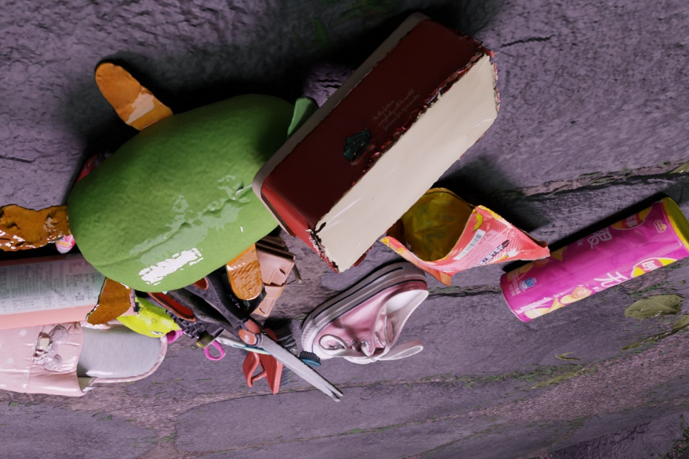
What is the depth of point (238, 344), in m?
0.864
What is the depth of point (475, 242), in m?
0.686
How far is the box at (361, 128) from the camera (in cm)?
45.7
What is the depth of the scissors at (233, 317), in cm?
60.2
